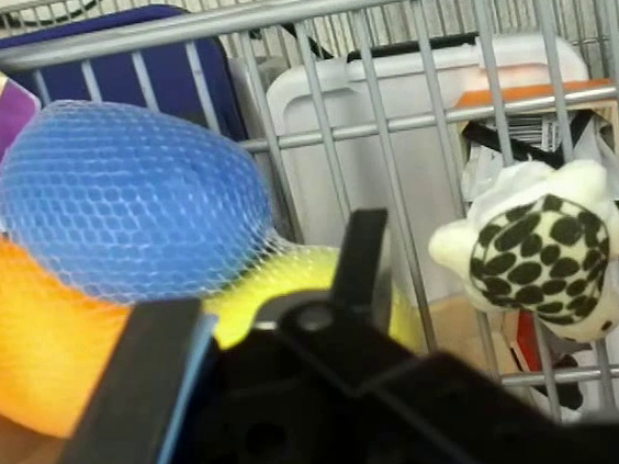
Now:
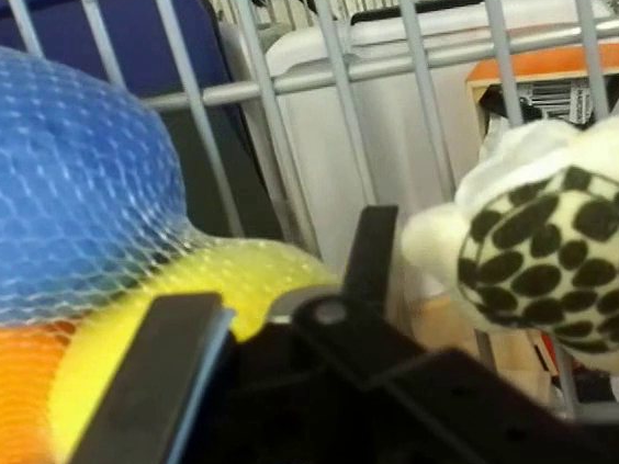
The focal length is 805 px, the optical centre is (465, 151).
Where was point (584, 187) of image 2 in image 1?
[557, 208]
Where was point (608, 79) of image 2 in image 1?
[573, 115]
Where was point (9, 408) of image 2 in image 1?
hidden
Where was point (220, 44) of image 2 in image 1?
[230, 78]
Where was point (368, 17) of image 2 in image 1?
[358, 56]
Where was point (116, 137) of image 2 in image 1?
[233, 174]
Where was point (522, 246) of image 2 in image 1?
[515, 249]
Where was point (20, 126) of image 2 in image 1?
[175, 167]
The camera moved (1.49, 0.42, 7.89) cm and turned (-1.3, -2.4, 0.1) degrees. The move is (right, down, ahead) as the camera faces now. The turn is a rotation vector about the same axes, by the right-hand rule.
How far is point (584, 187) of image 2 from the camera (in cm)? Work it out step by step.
In image 1: (557, 208)
Lens distortion: small
Without the rotation = (557, 208) rotated by (1.3, 2.4, -0.1) degrees = (591, 190)
Disparity in x = 591 - 584 = 7 px, too small to triangulate
Estimated depth ≈ 16.8 cm
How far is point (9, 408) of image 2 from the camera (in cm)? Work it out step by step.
In image 1: hidden, so can't triangulate
Estimated depth ≈ 18.6 cm
